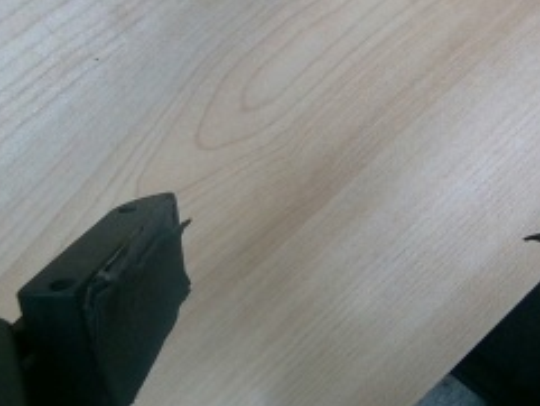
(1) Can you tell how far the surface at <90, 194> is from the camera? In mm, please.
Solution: 182 mm
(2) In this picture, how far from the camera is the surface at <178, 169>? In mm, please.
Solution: 183 mm
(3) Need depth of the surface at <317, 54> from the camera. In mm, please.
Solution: 184 mm
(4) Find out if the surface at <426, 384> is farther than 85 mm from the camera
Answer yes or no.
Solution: Yes
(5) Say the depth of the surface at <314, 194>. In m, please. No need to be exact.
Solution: 0.18 m
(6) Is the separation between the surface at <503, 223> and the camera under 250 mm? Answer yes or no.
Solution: Yes
